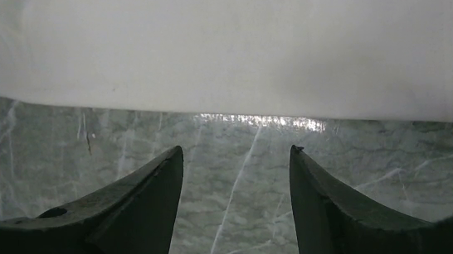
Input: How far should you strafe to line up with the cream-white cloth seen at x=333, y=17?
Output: To line the gripper up with the cream-white cloth seen at x=333, y=17, it needs to move 5 centimeters to the right.
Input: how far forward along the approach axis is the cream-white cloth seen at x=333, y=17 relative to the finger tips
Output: The along-axis distance from the fingertips to the cream-white cloth seen at x=333, y=17 works out to 7 centimeters.
